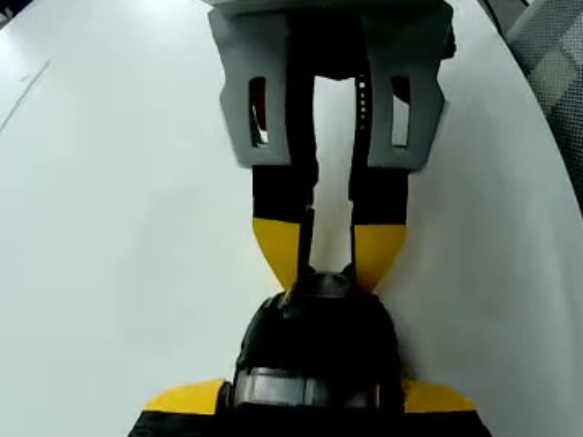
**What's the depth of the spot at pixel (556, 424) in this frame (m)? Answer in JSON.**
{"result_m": 0.119}

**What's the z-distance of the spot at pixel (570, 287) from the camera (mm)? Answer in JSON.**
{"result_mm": 154}

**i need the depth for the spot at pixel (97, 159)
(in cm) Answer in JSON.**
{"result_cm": 24.2}

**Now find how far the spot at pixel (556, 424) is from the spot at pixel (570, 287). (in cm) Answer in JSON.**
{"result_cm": 8.5}

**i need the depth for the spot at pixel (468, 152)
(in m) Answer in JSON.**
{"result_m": 0.208}

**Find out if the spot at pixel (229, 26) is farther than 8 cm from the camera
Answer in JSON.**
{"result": true}

